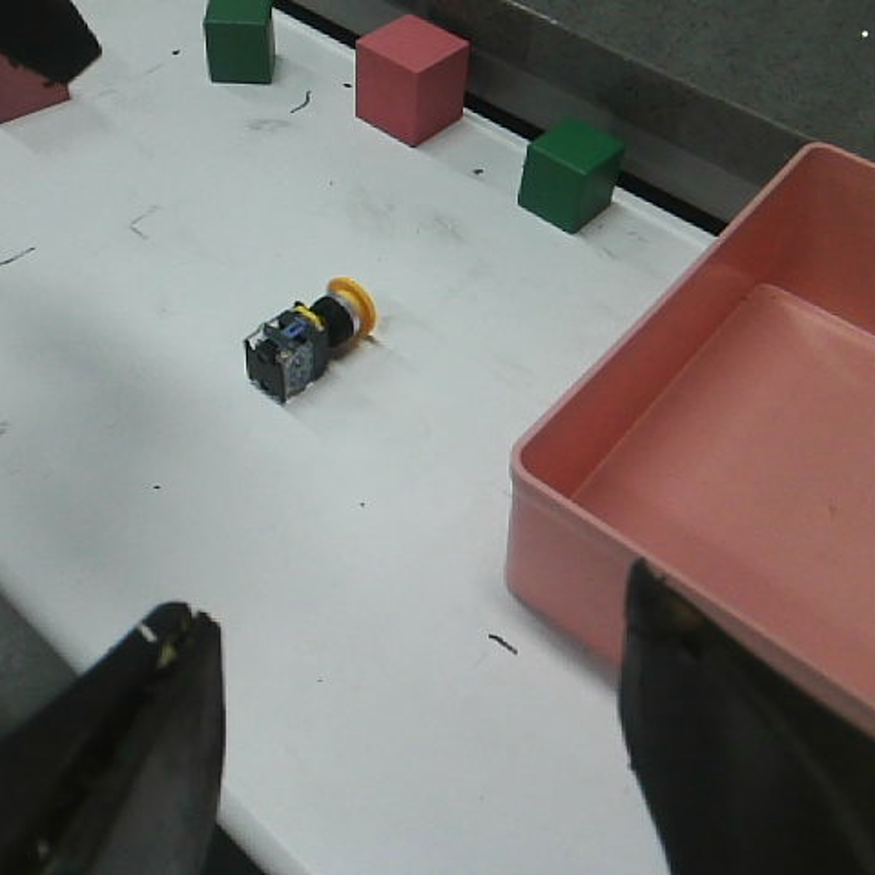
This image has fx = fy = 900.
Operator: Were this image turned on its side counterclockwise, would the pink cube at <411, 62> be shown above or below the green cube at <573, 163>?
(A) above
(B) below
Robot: B
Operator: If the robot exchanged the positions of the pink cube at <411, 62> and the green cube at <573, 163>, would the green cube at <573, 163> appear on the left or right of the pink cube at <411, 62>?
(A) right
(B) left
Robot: B
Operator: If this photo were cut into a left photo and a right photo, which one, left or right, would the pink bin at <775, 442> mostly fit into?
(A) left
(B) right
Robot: B
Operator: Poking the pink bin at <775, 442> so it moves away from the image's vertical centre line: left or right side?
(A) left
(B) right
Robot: A
